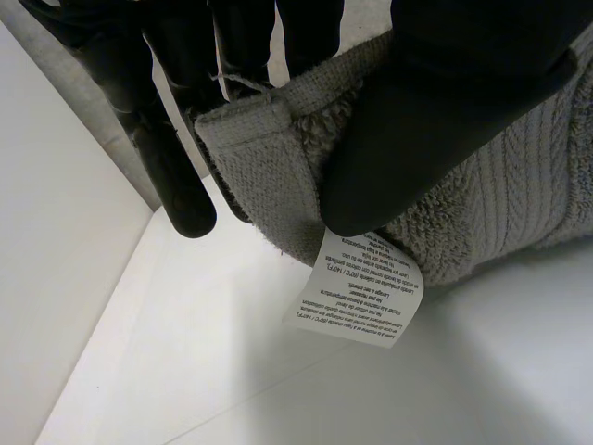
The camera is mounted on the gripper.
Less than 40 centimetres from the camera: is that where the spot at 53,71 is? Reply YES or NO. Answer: NO
